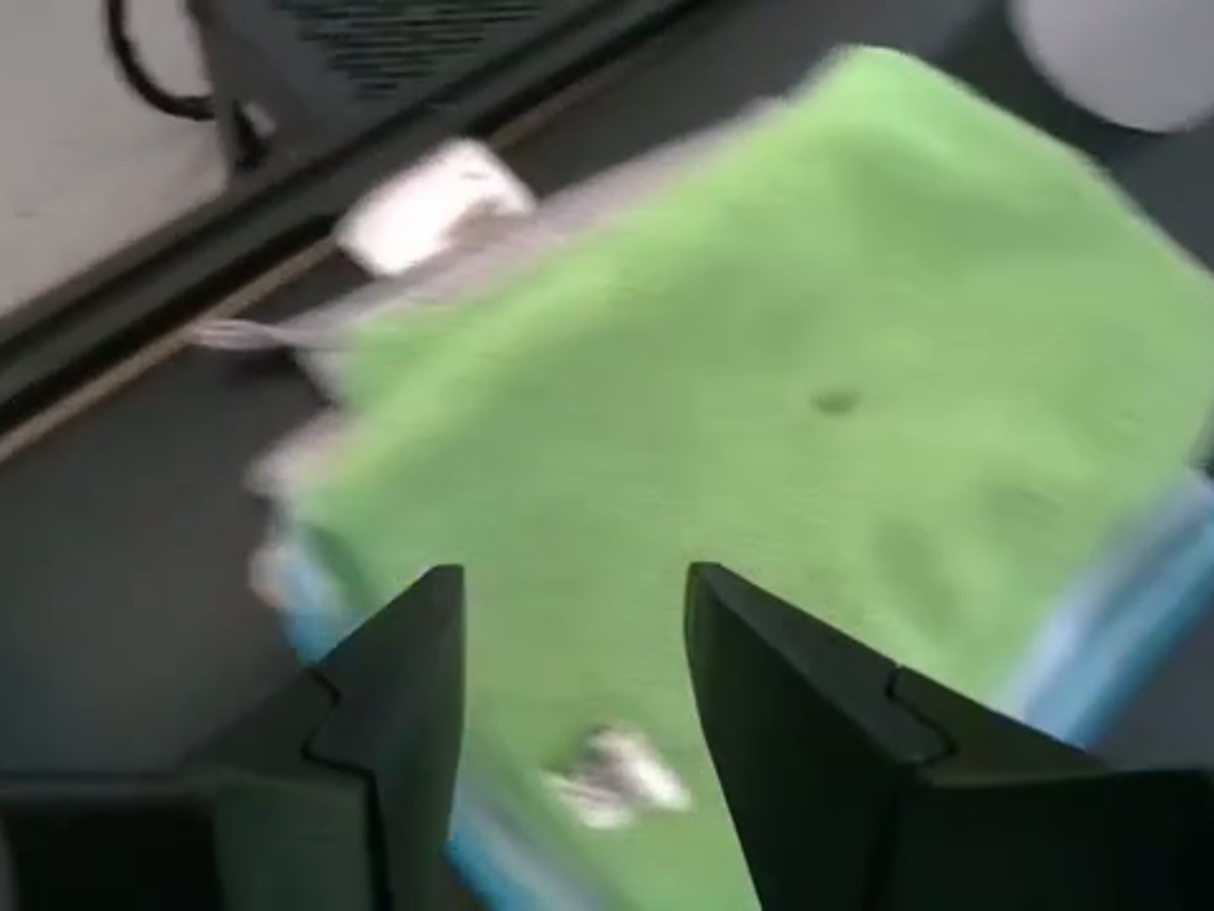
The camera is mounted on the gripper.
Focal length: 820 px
[request] What gripper opening do I need for the small white tag at pixel 461,188?
[reply] 2.7 centimeters
[request] Let me check the distance from the small white tag at pixel 461,188 to the green towel at pixel 866,375.
[reply] 13.5 centimeters
[request] From where this photo was taken, how far away is the green towel?
[reply] 17.9 centimeters
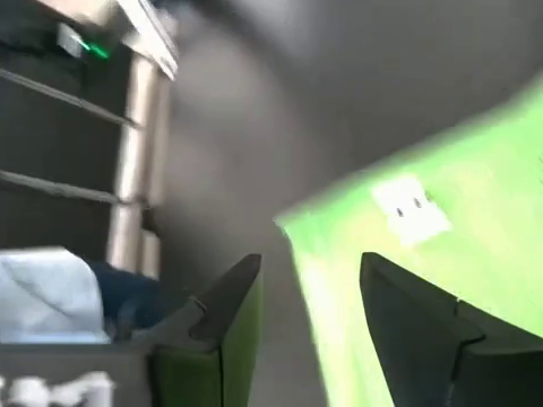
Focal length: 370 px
[request] Let me check the distance from the small white tag at pixel 417,222 to the green towel at pixel 524,174.
[reply] 4.7 centimeters
[request] From where this photo was taken, how far away is the green towel?
[reply] 14.7 centimeters
